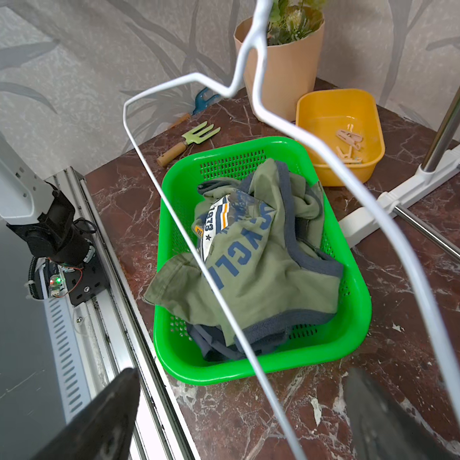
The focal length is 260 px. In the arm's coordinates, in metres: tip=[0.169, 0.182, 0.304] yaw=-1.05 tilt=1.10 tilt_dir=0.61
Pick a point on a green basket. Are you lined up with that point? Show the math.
Green basket: at (357, 324)
Where the gripper would land if lowered vertically: (280, 418)
Error right in the picture ≈ 0.097 m
Error up in the picture ≈ 0.079 m
Picture right, in the arm's axes = (cos(yaw), sin(yaw)) = (cos(-1.05), sin(-1.05)) = (0.498, -0.867)
Picture up, in the arm's axes = (-sin(yaw), cos(yaw)) = (0.867, 0.498)
Move = error right × picture right + error up × picture up = 0.097 × (0.498, -0.867) + 0.079 × (0.867, 0.498) = (0.117, -0.045) m
Target = tip + move = (0.169, 0.182) + (0.117, -0.045) = (0.286, 0.137) m
Distance to move = √(0.117² + (-0.045)²) = 0.125 m
Lined up (within 0.02 m)? 0.125 ≥ 0.02, so no
